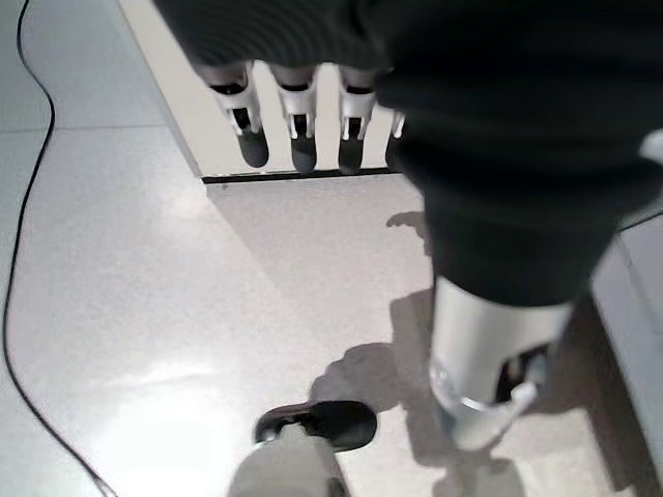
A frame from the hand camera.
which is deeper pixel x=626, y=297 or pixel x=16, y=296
pixel x=16, y=296
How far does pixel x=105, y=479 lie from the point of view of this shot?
453 millimeters
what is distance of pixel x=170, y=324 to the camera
527 millimeters
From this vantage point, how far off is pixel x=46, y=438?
465 millimeters
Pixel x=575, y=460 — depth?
507 millimeters
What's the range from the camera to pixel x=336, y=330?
548 millimeters
